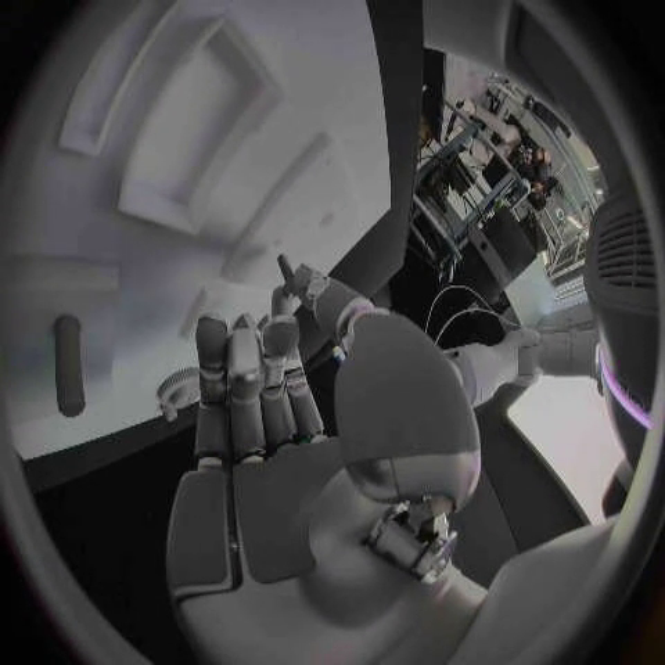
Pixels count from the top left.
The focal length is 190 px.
In terms of distance to the camera, between point (225, 273) and point (222, 143) the larger belongs to point (225, 273).
Checking point (383, 189) against point (158, 326), the one with less depth is point (158, 326).
Measured from the camera, point (315, 147) is 0.098 metres away.
